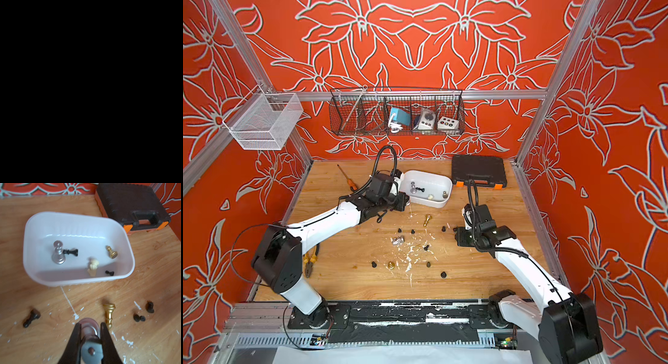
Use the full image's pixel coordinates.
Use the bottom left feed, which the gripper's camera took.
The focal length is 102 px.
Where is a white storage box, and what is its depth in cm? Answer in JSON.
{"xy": [25, 248], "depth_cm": 18.9}
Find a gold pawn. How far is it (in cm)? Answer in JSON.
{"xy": [111, 252], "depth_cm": 30.8}
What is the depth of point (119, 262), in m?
0.300
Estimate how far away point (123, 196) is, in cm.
35.6
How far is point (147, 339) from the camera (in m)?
0.260
